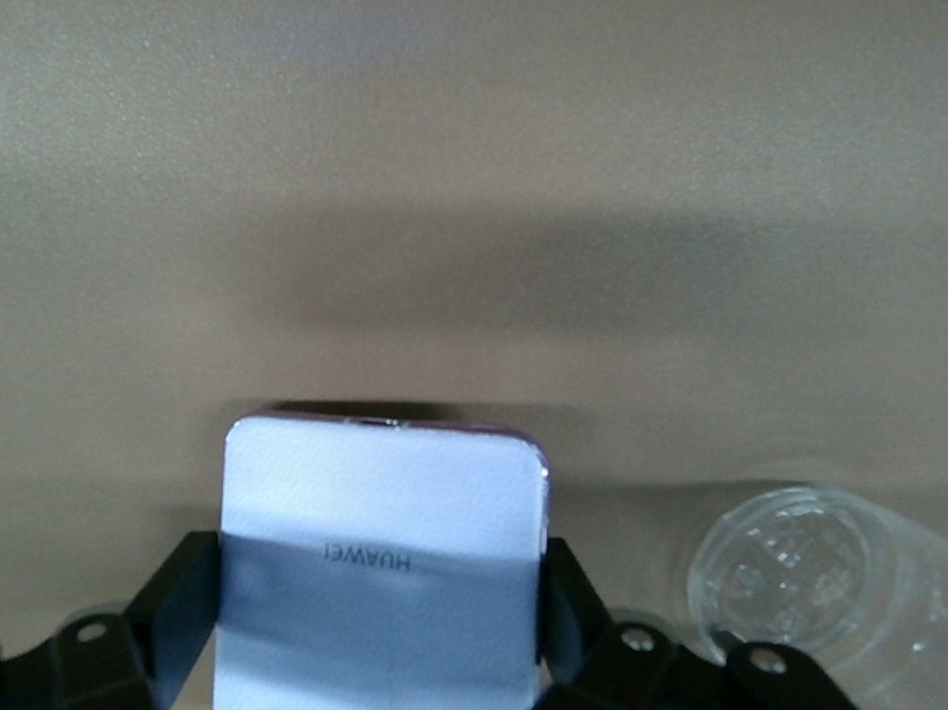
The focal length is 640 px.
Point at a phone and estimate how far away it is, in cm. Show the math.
Location: (385, 539)
Endpoints: (221, 564), (538, 579)
Apparent span = sqrt((538 - 221)^2 + (579 - 564)^2) = 317 px
True span: about 6.9 cm
Depth = focal length * true span / apparent span = 640 * 6.9 / 317 = 13.9 cm
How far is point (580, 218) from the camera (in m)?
0.159
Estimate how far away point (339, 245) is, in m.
0.156
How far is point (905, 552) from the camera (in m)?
0.186
